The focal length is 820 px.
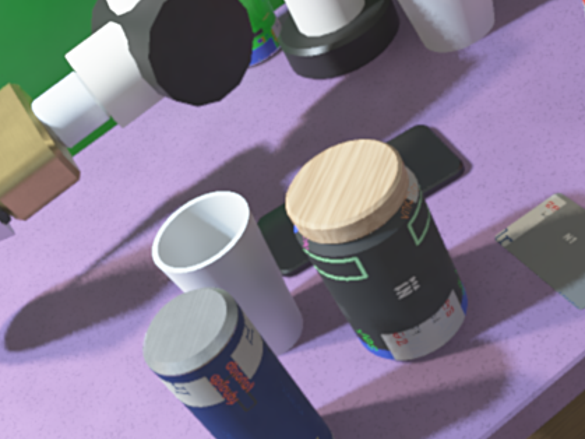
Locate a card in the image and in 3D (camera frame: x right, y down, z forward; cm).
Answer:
(573, 250), at (17.2, 1.9, 50.2)

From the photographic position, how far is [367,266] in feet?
1.431

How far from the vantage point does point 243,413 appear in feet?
1.336

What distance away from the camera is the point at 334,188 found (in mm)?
442

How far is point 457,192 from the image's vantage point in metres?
0.583

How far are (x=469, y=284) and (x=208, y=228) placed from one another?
0.172 metres

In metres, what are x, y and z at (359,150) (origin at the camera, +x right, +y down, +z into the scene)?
(0.037, -0.038, 0.456)

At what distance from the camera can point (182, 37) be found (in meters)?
0.563

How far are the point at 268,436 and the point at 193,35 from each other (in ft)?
0.936

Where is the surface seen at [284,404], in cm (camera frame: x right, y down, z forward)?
(-0.4, 9.6, 42.4)

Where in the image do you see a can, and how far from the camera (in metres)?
[239,390], 0.399 metres

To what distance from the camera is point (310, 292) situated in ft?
1.884

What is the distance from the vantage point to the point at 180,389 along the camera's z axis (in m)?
0.393

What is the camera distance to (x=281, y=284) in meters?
0.526

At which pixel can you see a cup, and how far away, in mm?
(232, 267), 483 mm
